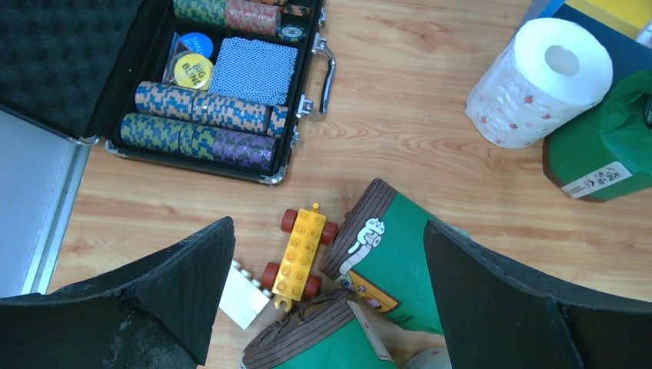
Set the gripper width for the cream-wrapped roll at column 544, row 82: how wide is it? About 10.3 cm.
